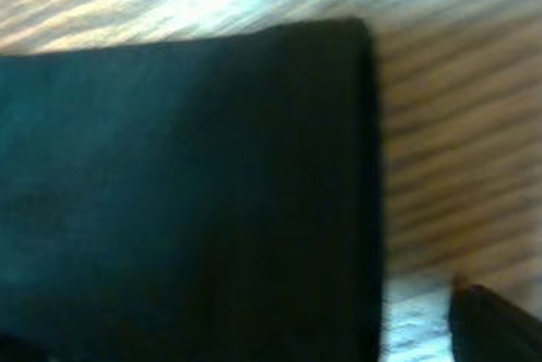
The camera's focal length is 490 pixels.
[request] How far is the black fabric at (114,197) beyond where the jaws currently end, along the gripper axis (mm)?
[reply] 14
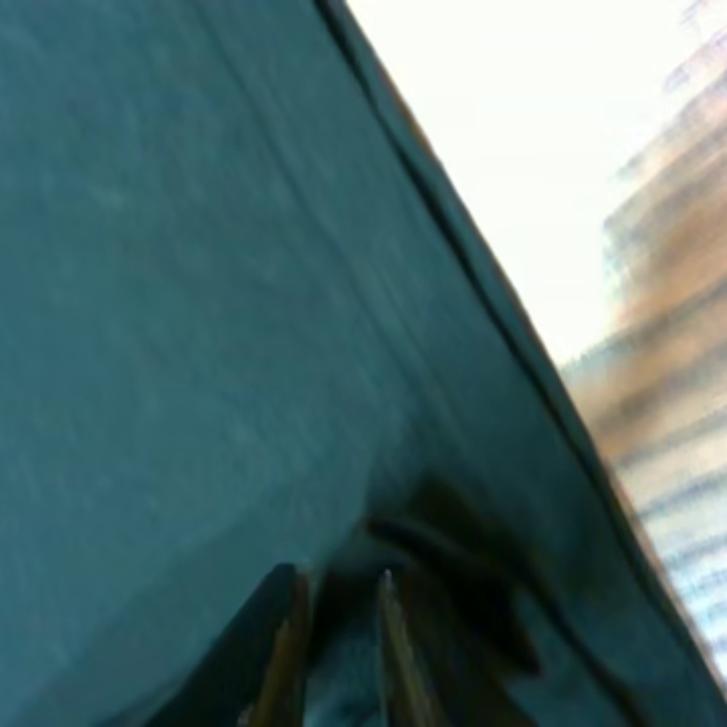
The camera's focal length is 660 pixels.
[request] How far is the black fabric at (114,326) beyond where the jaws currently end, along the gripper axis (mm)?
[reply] 54
